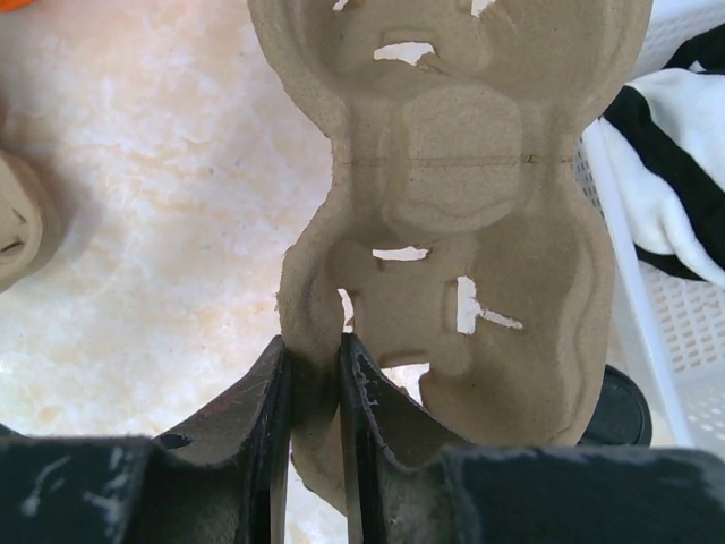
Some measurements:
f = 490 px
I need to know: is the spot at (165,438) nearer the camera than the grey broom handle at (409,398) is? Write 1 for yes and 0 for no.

not in the image

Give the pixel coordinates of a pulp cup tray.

(462,170)

